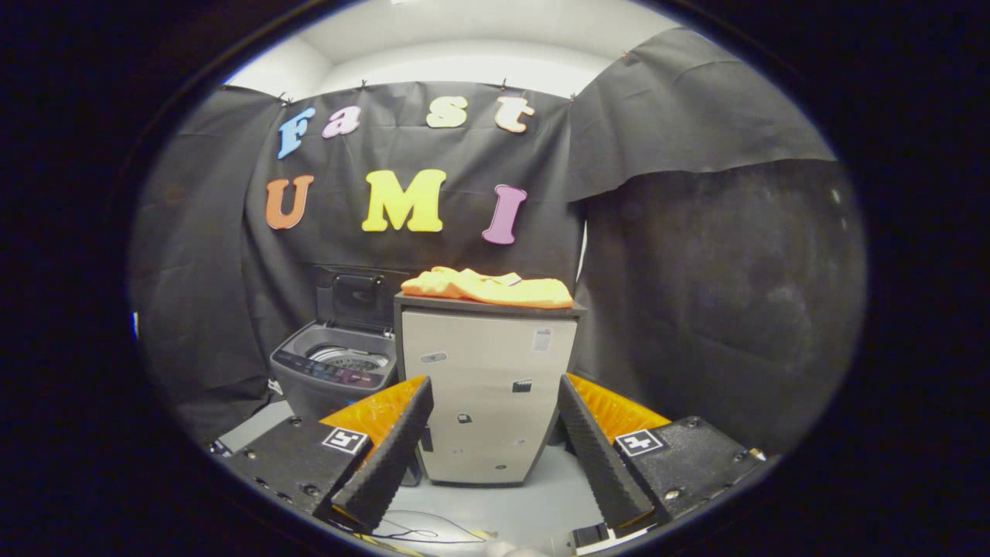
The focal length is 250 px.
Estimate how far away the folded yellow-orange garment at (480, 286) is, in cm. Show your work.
Real size ≈ 34.5 cm
Edges: (406, 280), (570, 294)
Apparent size = √((570 − 406)² + (294 − 280)²) = 165 px
Depth = focal length × real size / apparent size = 250 × 34.5 / 165 = 52.3 cm
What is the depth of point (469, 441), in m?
0.583
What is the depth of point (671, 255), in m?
0.568
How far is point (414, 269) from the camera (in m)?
1.019
